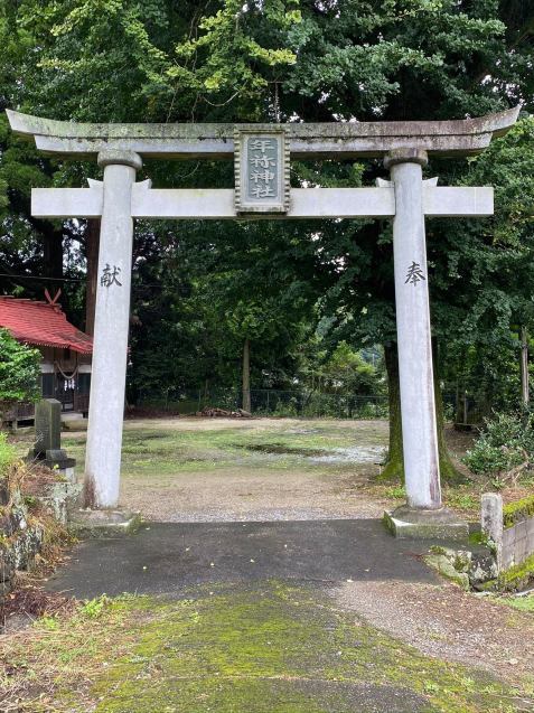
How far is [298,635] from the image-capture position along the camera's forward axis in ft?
11.9

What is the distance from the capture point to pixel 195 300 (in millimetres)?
27766

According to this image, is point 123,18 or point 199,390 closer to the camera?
point 123,18

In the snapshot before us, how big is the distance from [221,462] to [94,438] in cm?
659

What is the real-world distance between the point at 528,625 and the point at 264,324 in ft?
68.2

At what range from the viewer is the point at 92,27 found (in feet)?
24.9

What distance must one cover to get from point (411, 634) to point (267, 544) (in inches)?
83.3

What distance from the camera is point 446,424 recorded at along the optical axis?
20266mm

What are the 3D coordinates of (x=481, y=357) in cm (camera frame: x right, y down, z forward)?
(562, 3, 1487)

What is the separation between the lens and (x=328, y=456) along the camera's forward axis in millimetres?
13695

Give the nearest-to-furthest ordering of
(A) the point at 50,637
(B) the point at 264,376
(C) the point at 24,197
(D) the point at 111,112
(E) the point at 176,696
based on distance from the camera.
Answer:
1. (E) the point at 176,696
2. (A) the point at 50,637
3. (D) the point at 111,112
4. (C) the point at 24,197
5. (B) the point at 264,376

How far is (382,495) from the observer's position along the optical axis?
8680 mm

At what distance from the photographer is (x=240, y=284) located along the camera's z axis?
34.3 ft

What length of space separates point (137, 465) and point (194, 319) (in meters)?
16.9

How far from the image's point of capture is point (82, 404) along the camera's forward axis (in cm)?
2258

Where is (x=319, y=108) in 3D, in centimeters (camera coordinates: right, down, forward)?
(86, -406, 930)

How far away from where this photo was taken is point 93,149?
6.53 metres

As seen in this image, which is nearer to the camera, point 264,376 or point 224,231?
point 224,231

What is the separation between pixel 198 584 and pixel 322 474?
658cm

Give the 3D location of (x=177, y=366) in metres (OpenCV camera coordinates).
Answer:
(-4.41, 0.50, 28.03)

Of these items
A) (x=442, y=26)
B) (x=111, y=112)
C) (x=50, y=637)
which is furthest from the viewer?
(x=111, y=112)

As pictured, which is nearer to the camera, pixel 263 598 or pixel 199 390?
pixel 263 598

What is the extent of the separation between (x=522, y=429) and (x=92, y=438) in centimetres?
730
